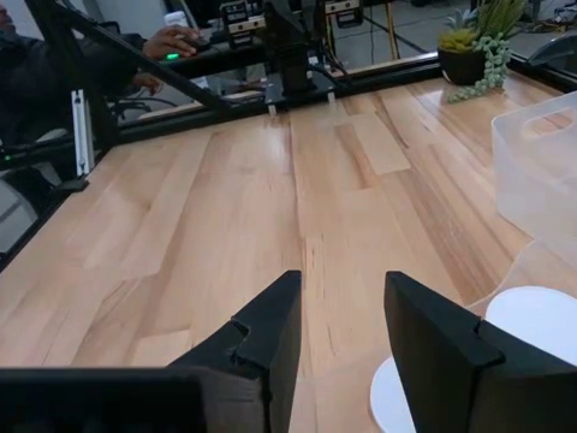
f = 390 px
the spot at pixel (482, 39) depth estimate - 58cm
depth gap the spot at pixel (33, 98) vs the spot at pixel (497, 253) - 47cm
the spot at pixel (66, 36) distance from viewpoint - 64cm
